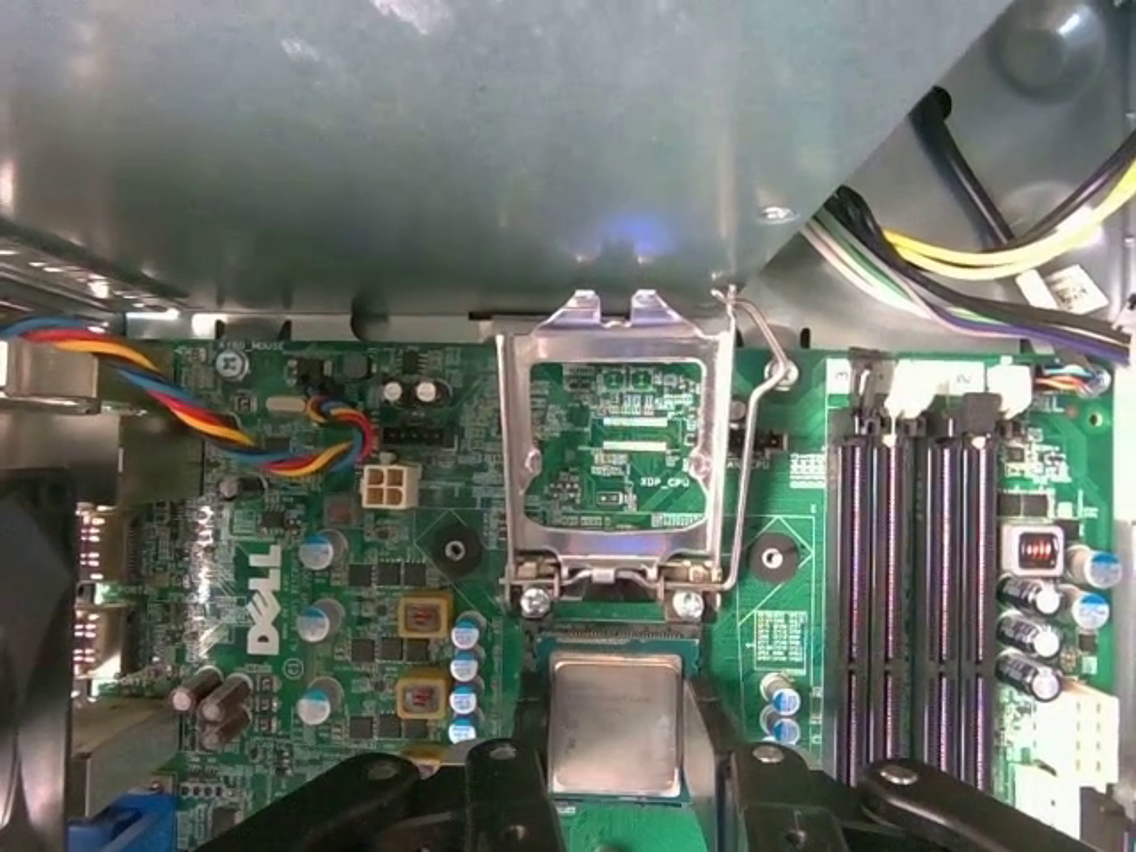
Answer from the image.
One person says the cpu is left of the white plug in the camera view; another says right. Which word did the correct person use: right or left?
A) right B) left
A)

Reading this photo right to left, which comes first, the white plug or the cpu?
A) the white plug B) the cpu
B)

